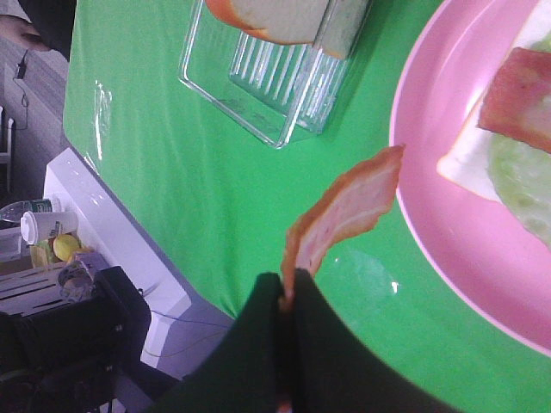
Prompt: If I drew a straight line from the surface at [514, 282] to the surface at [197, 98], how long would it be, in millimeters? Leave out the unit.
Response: 314

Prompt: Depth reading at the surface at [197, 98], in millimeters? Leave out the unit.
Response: 426

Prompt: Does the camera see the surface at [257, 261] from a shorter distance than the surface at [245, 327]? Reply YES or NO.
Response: NO

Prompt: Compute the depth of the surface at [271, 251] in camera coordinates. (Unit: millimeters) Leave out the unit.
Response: 380

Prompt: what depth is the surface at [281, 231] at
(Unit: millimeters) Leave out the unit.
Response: 369

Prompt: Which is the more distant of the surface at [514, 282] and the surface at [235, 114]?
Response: surface at [235, 114]

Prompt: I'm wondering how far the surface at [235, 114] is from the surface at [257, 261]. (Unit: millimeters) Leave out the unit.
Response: 142

